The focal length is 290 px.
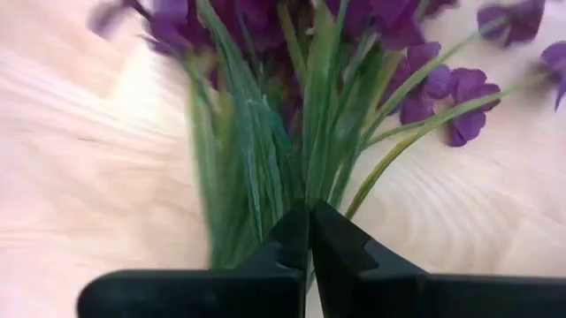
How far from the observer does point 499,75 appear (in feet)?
0.481

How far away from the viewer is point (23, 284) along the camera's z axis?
148 mm

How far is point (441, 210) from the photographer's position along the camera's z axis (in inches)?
5.64

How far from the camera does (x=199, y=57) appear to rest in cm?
14.5

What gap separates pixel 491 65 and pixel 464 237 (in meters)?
0.089

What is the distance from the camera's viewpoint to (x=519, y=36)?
0.483 feet

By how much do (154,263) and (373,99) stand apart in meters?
0.139

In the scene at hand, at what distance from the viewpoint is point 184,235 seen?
0.483ft

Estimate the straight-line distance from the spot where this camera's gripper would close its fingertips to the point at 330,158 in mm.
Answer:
37

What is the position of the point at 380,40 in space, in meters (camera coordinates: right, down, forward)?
(0.046, -0.057, 0.134)

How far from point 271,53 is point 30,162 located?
5.59 inches

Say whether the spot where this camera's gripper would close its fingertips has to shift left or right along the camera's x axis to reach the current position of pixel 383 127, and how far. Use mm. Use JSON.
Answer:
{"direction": "right", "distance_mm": 40}

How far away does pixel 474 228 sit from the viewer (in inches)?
5.60

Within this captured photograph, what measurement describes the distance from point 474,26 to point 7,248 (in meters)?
0.273

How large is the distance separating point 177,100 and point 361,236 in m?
0.121

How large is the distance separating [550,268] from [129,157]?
0.220 m

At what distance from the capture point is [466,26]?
5.86 inches

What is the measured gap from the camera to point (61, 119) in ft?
0.503

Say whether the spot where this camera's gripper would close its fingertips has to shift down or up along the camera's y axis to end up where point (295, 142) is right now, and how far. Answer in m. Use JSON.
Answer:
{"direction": "up", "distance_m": 0.027}

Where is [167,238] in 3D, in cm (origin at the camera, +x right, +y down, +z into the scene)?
(-6.0, 4.0, 14.7)

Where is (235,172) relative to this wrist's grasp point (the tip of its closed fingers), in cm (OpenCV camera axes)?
(-3.5, -1.3, 3.3)

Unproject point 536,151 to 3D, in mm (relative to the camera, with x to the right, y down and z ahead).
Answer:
(128, -5, 143)
